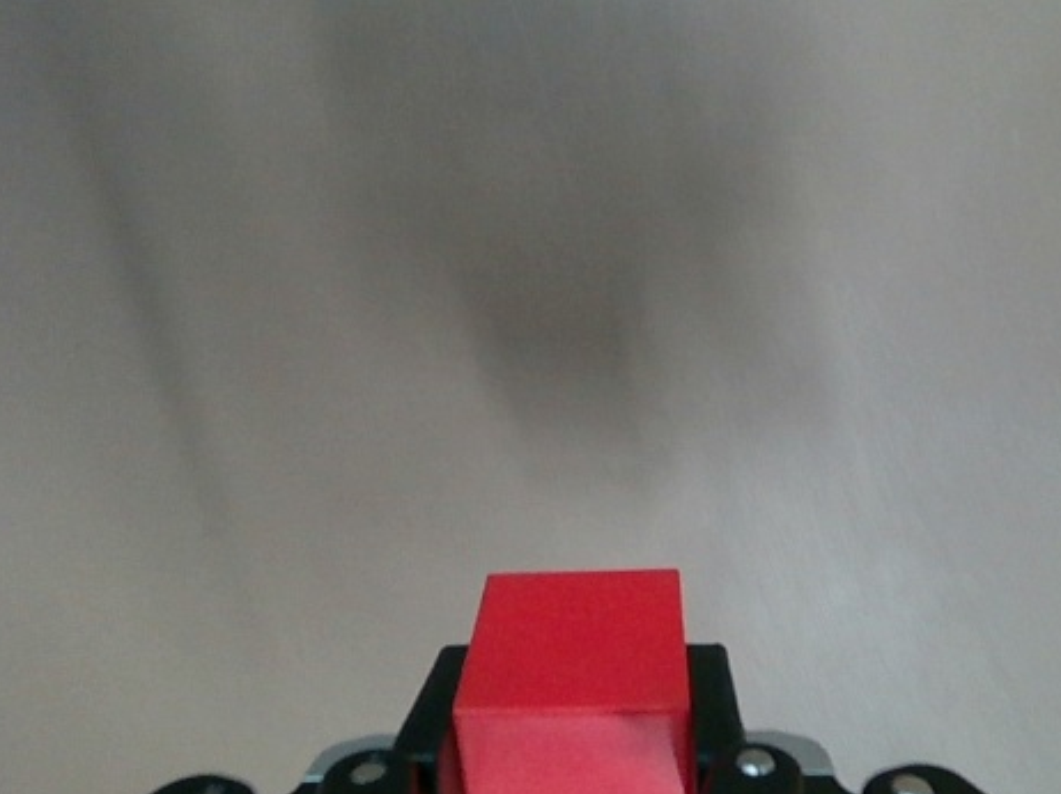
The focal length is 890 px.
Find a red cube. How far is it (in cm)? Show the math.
Pixel: (572, 714)
Endpoints: (455, 727), (689, 720)
Apparent span = sqrt((689 - 455)^2 + (727 - 720)^2) = 234 px
Actual span: about 3.3 cm
Depth = focal length * actual span / apparent span = 890 * 3.3 / 234 = 12.6 cm
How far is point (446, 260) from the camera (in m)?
0.255
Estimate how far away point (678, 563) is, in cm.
26.2
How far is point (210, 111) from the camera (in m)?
0.255
